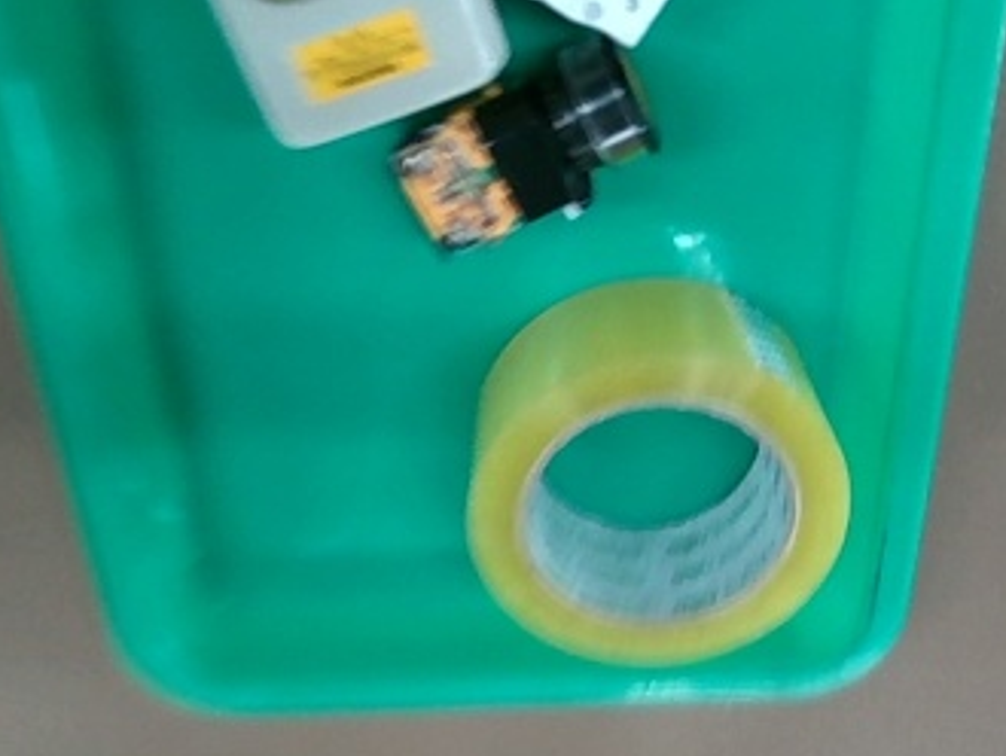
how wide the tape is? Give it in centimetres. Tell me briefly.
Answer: Around 10.6 cm, I'd say.
